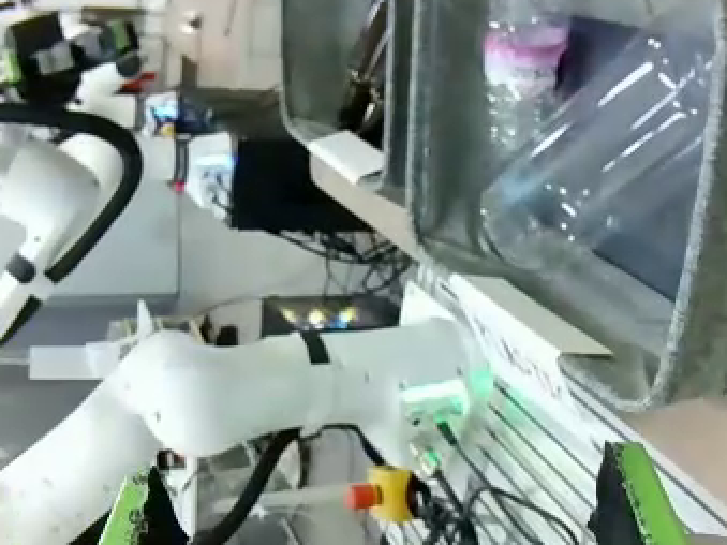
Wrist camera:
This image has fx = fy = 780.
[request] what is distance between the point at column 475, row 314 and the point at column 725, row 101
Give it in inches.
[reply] 10.0
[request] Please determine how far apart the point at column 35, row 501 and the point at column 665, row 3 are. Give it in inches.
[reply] 29.5
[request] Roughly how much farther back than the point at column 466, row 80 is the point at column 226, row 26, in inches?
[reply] 54.8
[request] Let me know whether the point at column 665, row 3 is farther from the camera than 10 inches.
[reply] yes
